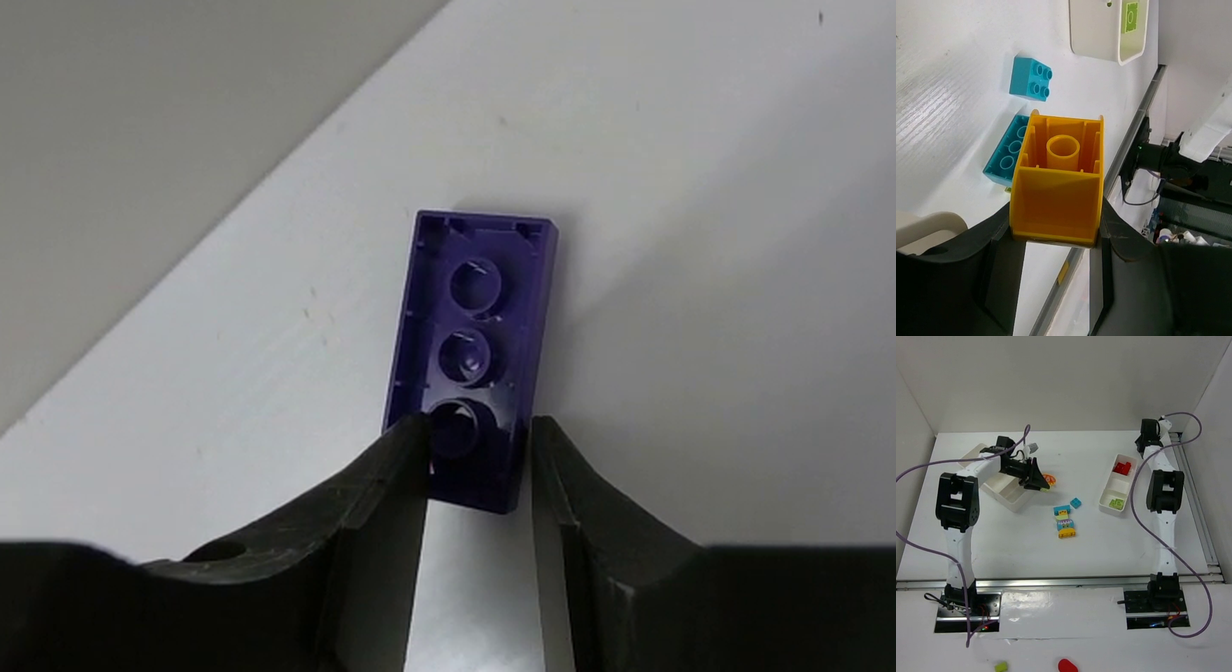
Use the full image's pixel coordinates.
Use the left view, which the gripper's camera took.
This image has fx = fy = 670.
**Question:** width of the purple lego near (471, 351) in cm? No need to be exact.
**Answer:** About 3 centimeters

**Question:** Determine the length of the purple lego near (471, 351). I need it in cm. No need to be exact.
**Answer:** About 6 centimeters

